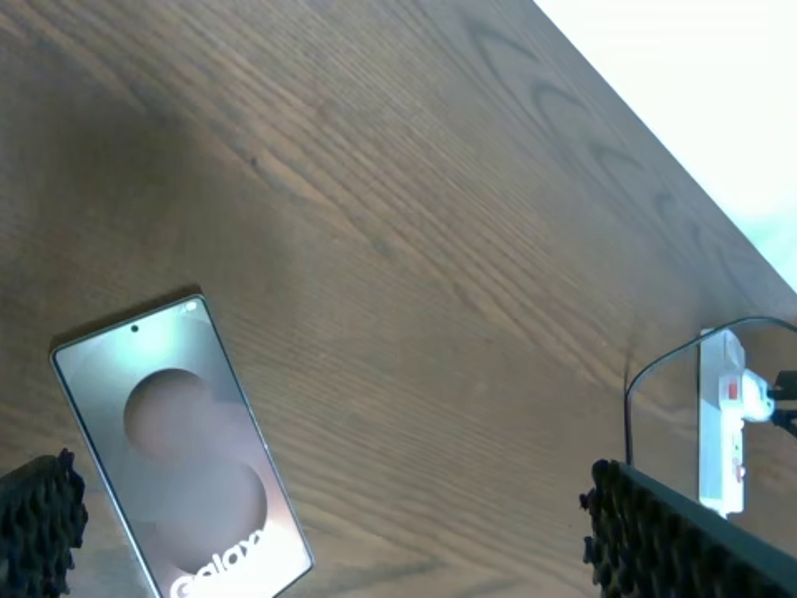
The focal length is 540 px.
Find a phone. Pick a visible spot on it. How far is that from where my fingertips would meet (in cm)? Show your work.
Where the fingertips would meet: pixel (340, 491), depth ≈ 9.5 cm
Phone: pixel (155, 396), depth ≈ 26.6 cm
Ahead = object depth − fingertip depth = 26.6 − 9.5 = 17.1 cm
Right of the fingertips ≈ -9.4 cm
Down from the fingertips ≈ 1.4 cm
Total distance = √(ahead² + right² + down²) = √(17.1² + (-9.4)² + 1.4²) = 19.6 cm
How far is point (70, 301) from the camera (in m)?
0.25
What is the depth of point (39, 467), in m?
0.09
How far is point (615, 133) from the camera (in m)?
0.60
